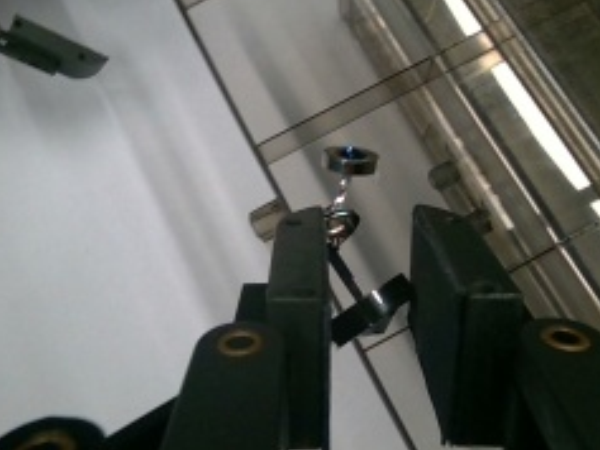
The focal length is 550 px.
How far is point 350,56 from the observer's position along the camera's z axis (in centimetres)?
27.7

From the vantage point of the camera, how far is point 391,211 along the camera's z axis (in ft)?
0.838

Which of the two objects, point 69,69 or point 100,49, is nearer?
point 69,69

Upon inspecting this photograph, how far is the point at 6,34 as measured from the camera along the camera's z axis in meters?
0.229

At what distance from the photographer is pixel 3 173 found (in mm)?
272

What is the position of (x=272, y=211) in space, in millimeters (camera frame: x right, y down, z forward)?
(-8, -4, 169)

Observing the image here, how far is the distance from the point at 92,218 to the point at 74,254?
18 millimetres

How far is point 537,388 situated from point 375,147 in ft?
0.681

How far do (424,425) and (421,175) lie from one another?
0.112 meters

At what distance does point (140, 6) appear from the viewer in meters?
0.292

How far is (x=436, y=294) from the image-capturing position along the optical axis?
83 mm

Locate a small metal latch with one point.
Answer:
(343, 195)

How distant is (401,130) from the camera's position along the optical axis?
264mm

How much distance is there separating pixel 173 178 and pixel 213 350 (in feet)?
0.681

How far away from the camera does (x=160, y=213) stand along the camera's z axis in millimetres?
262

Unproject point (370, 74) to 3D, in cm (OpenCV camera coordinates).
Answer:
(3.6, -7.6, 27.4)

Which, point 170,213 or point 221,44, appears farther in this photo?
point 221,44

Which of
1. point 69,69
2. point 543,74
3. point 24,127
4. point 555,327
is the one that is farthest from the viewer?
point 24,127
